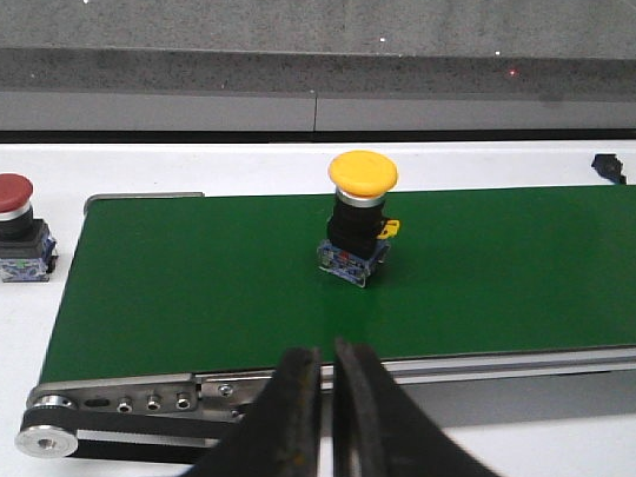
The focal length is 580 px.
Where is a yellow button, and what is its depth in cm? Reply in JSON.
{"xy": [362, 173], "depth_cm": 31.1}
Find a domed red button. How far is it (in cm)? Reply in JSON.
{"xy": [0, 193], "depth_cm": 38.9}
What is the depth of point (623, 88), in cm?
58.8
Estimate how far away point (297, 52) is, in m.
0.529
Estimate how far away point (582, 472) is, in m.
0.347
